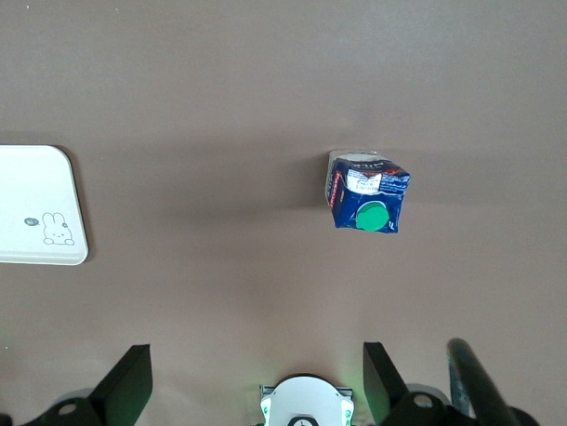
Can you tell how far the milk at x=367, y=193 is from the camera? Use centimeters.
36.1
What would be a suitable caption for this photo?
A robot gripper faces a plain surface holding a small carton and a flat white item.
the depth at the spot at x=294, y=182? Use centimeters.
57.7
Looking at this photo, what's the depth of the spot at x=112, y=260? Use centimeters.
65.7
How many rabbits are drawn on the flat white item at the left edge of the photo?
One rabbit
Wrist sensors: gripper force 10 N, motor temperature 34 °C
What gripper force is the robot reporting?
10 N
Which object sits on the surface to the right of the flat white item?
A blue carton with a round green cap is to the right of the flat white item.
